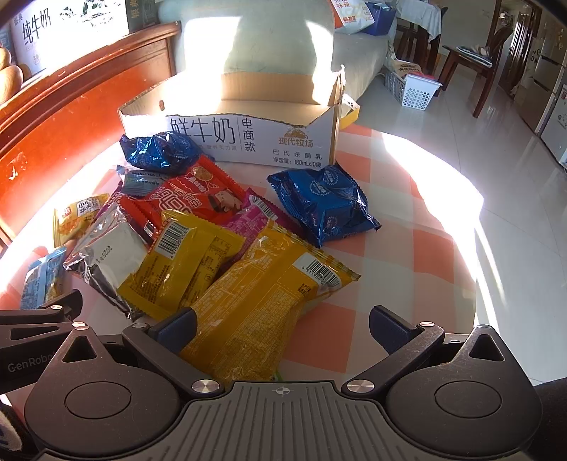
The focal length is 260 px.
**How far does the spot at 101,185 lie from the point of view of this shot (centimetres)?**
29.8 centimetres

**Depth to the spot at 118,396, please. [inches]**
1.8 inches

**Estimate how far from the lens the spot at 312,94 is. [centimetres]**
38.9 centimetres

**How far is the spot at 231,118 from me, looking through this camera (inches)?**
10.1 inches

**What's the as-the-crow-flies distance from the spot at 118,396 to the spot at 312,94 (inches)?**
18.0 inches

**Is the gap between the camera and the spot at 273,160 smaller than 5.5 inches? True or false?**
false

